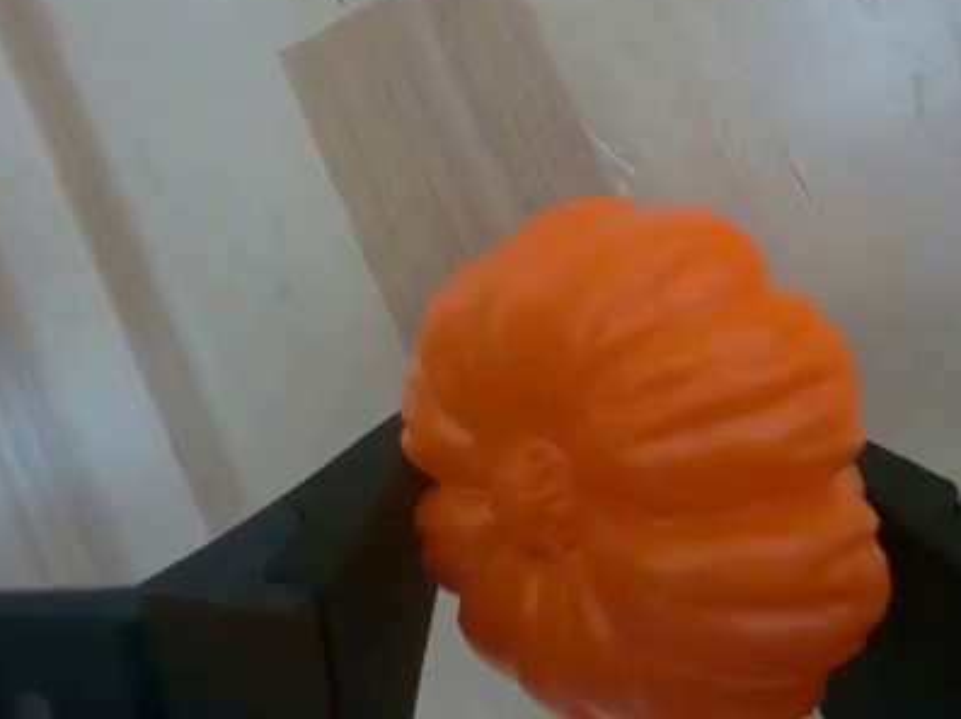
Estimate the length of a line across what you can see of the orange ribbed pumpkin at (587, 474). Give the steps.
Actual size ≈ 4.5 cm
Endpoints: (420, 501), (865, 431)
Size in the image = √((865 - 420)² + (501 - 431)²) = 450 px
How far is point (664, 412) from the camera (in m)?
0.07
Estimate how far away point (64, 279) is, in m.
0.13
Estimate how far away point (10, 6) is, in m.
0.13
